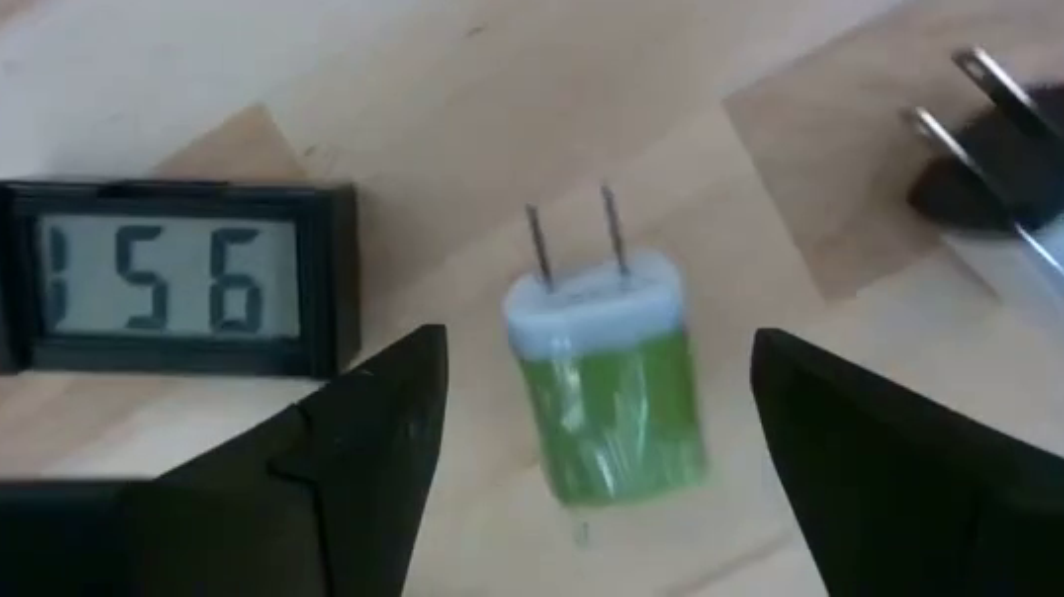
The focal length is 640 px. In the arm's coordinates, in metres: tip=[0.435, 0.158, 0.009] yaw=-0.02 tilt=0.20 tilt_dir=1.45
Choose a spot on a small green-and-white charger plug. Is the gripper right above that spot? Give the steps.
Small green-and-white charger plug: pixel (610, 384)
Going straight down, the gripper lands at: (603, 353)
Offset right in the picture ≈ -0.001 m
Offset up in the picture ≈ -0.001 m
Picture right, in the arm's axes = (cos(yaw), sin(yaw)) = (cos(-0.02), sin(-0.02)) = (1.000, -0.020)
Picture up, in the arm's axes = (-sin(yaw), cos(yaw)) = (0.020, 1.000)
Move = offset right · picture right + offset up · picture up = -0.001 · (1.000, -0.020) + (-0.001) · (0.020, 1.000) = (-0.001, -0.001) m
Target = tip + move = (0.435, 0.158) + (-0.001, -0.001) = (0.434, 0.157) m
Length of the move = √((-0.001)² + (-0.001)²) = 0.001 m
Lined up (within 0.02 m)? 0.001 < 0.02, so yes
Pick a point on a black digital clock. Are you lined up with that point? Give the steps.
Black digital clock: pixel (161, 275)
Going straight down, the gripper lands at: (603, 353)
Offset right in the picture ≈ -0.078 m
Offset up in the picture ≈ 0.012 m
Picture right, in the arm's axes = (cos(yaw), sin(yaw)) = (cos(-0.02), sin(-0.02)) = (1.000, -0.020)
Picture up, in the arm's axes = (-sin(yaw), cos(yaw)) = (0.020, 1.000)
Move = offset right · picture right + offset up · picture up = -0.078 · (1.000, -0.020) + 0.012 · (0.020, 1.000) = (-0.078, 0.014) m
Target = tip + move = (0.435, 0.158) + (-0.078, 0.014) = (0.357, 0.172) m
Length of the move = √((-0.078)² + 0.014²) = 0.079 m
Lined up (within 0.02 m)? 0.079 ≥ 0.02, so no
